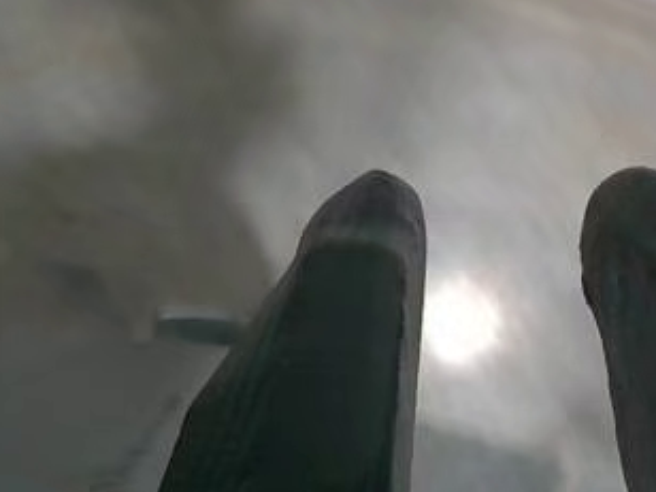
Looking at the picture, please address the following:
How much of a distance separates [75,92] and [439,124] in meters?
0.26

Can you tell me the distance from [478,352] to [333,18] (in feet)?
0.86

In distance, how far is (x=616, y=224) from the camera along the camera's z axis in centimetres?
8.7

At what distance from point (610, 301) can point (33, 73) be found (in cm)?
60.7

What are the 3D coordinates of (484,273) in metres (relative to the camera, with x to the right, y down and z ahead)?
(0.114, 0.020, 0.629)

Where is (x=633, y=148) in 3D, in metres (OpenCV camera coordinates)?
(0.223, -0.071, 0.612)

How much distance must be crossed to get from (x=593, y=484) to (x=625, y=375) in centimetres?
59.8

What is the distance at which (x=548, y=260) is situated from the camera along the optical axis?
625 millimetres

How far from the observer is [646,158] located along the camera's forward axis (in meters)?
0.61

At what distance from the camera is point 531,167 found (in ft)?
2.03

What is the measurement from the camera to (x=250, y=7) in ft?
2.03

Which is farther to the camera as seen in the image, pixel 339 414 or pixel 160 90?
pixel 160 90

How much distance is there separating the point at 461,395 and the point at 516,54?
9.87 inches

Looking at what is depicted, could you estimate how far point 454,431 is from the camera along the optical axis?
2.108 feet

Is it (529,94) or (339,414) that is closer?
(339,414)

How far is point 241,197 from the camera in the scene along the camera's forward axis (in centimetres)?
63.5

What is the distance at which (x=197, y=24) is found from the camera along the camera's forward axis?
0.62m

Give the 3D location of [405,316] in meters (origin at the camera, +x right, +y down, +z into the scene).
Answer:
(0.007, 0.006, 0.073)

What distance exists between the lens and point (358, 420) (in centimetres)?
6.3

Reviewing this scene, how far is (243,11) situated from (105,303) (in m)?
0.23
